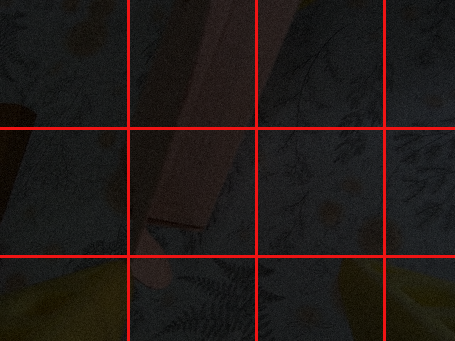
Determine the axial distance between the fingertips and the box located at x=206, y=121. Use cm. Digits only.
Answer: 4.6
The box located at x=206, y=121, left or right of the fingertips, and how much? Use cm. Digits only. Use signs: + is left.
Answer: 1.2
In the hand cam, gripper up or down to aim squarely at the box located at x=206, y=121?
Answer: up
